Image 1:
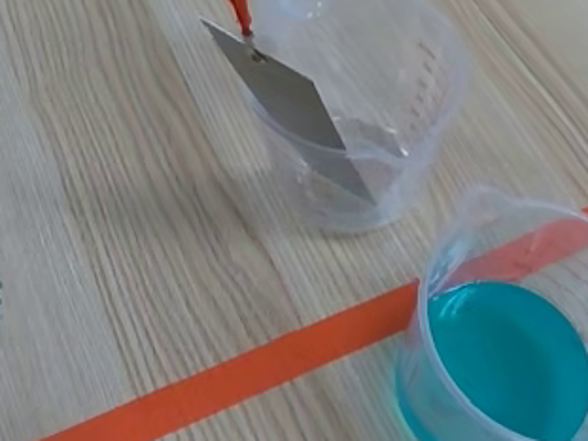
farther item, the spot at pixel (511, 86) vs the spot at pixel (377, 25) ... the spot at pixel (511, 86)
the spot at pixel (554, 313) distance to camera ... 30.5cm
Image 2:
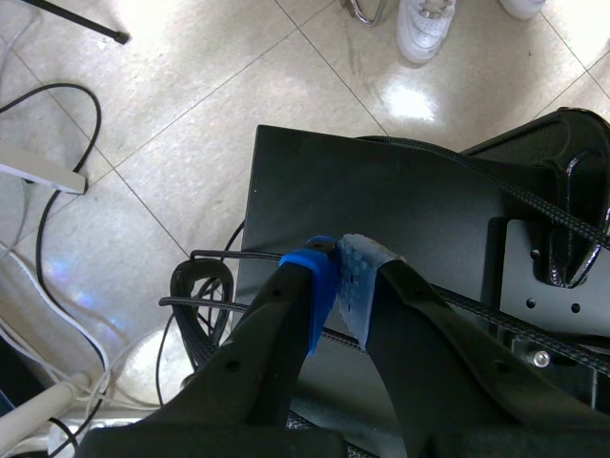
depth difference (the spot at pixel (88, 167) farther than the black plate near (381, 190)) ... 46.9cm
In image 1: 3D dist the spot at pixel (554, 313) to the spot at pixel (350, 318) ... 9.1cm
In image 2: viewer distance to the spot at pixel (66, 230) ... 75.6cm
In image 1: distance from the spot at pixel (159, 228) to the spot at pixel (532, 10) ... 25.4cm
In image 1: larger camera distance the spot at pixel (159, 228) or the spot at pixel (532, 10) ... the spot at pixel (532, 10)
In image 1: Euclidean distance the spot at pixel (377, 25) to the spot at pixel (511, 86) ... 10.7cm
